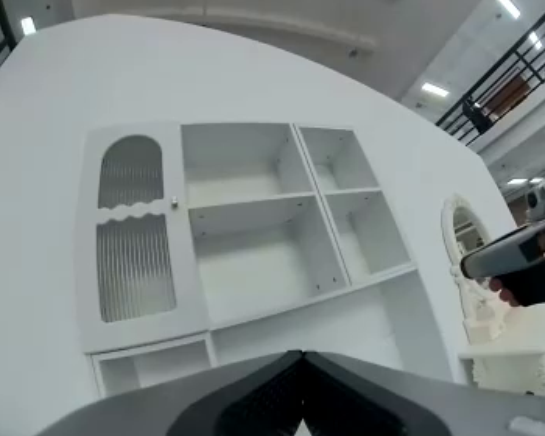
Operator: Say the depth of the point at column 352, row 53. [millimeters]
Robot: Depth: 4219 mm.
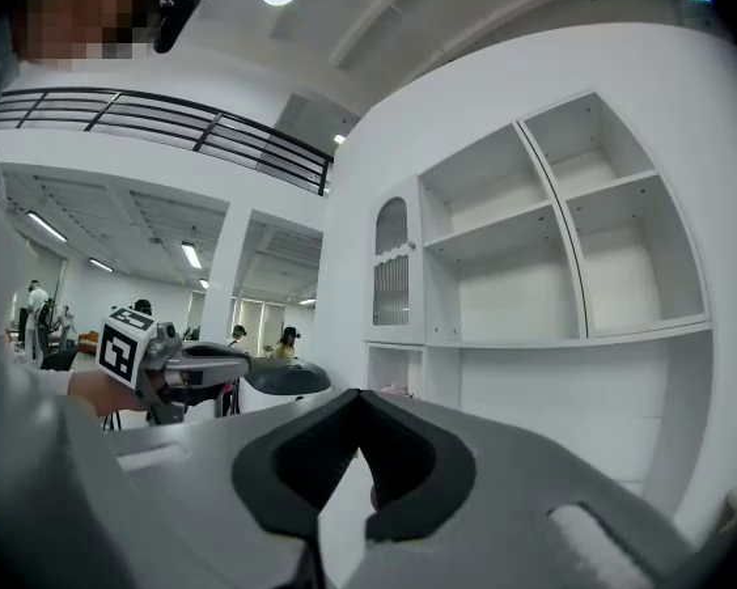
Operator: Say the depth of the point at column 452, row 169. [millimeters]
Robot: Depth: 646 mm.
